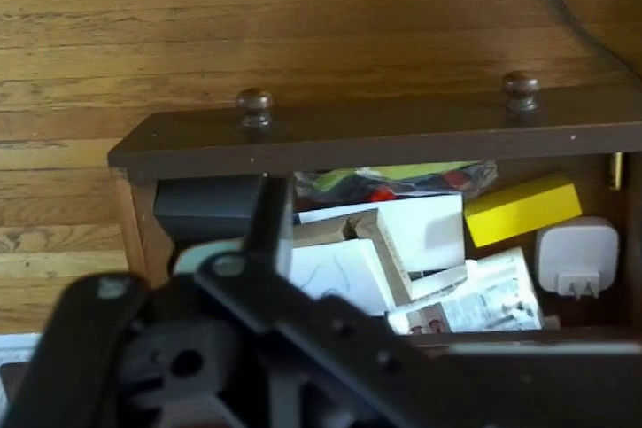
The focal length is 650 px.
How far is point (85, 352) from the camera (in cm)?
9.3
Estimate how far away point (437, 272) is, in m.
0.51
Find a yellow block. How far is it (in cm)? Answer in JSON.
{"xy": [522, 210], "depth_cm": 47.7}
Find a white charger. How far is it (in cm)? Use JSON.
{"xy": [577, 252], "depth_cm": 49.3}
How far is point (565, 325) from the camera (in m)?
0.51
